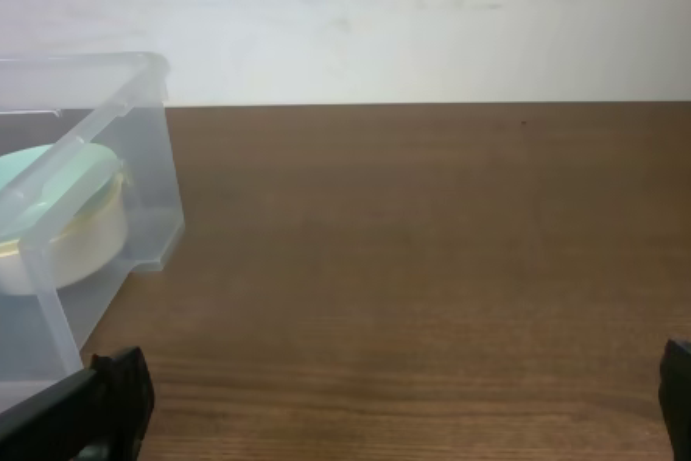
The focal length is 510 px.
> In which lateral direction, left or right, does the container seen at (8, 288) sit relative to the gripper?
left
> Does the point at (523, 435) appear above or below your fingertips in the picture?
below
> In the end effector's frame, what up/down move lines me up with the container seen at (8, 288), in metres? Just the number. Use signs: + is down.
0.071
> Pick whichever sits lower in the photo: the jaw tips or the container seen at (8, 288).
the jaw tips
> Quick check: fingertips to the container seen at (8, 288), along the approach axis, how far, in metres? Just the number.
0.123
